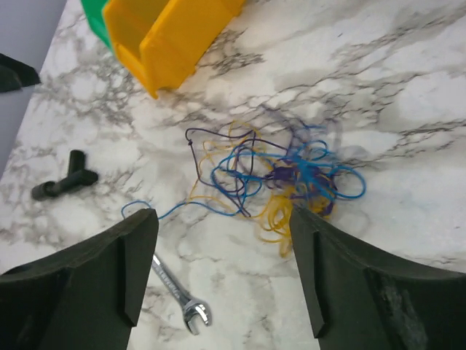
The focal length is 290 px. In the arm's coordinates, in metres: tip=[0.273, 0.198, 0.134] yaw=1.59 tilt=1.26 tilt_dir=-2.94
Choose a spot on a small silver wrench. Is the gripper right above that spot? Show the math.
Small silver wrench: at (193, 306)
Going straight down, the gripper lands at: (298, 238)
Offset right in the image: about -0.111 m
Offset up in the image: about -0.059 m
Image right, in the arm's axes = (cos(yaw), sin(yaw)) = (cos(1.59), sin(1.59)) = (-0.019, 1.000)
Image up, in the arm's axes = (-sin(yaw), cos(yaw)) = (-1.000, -0.019)
Move = offset right * image right + offset up * image up = -0.111 * (-0.019, 1.000) + (-0.059) * (-1.000, -0.019) = (0.061, -0.110) m
Target = tip + move = (0.273, 0.198) + (0.061, -0.110) = (0.334, 0.088) m
Length of the move = sqrt(0.061^2 + (-0.110)^2) = 0.126 m
Lined up (within 0.02 m)? 0.126 >= 0.02, so no
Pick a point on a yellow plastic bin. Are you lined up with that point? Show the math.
Yellow plastic bin: at (161, 38)
Going straight down, the gripper lands at: (298, 238)
Offset right in the image: about -0.106 m
Offset up in the image: about 0.209 m
Image right, in the arm's axes = (cos(yaw), sin(yaw)) = (cos(1.59), sin(1.59)) = (-0.019, 1.000)
Image up, in the arm's axes = (-sin(yaw), cos(yaw)) = (-1.000, -0.019)
Move = offset right * image right + offset up * image up = -0.106 * (-0.019, 1.000) + 0.209 * (-1.000, -0.019) = (-0.207, -0.110) m
Target = tip + move = (0.273, 0.198) + (-0.207, -0.110) = (0.066, 0.088) m
Length of the move = sqrt((-0.207)^2 + (-0.110)^2) = 0.234 m
Lined up (within 0.02 m)? 0.234 >= 0.02, so no
